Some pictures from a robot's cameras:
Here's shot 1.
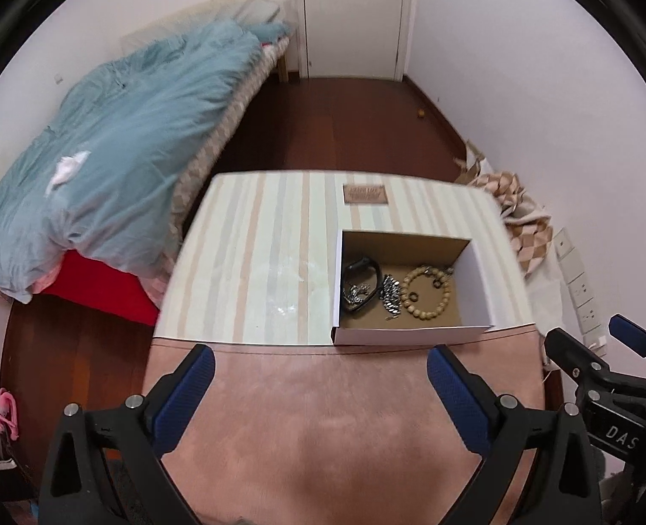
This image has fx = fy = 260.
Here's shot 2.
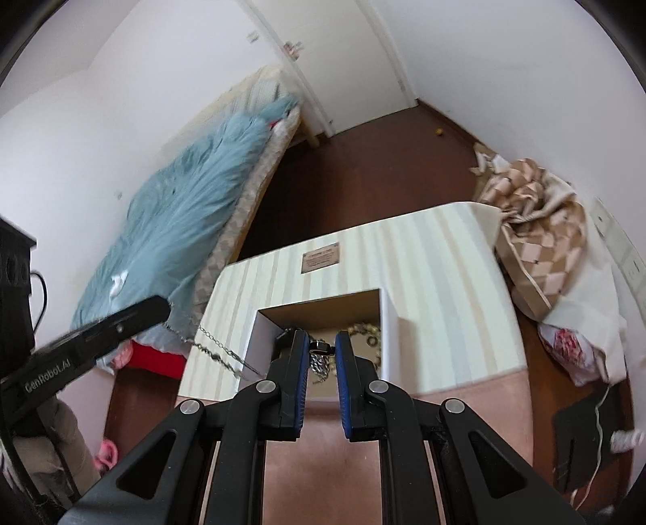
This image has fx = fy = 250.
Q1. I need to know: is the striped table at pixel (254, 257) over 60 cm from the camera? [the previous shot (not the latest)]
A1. No

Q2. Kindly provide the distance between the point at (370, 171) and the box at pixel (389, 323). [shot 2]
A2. 139.3 cm

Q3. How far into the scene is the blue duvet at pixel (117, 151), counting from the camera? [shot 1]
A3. 31.8 cm

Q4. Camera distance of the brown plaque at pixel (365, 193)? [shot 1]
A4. 44.0 cm

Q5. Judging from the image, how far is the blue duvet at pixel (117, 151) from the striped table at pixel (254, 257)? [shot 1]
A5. 32.2 cm

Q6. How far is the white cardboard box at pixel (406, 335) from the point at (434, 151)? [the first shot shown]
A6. 135.8 cm

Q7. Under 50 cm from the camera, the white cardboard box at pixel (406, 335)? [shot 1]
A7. Yes

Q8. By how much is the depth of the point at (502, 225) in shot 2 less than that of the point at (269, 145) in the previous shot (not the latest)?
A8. 74.3 cm

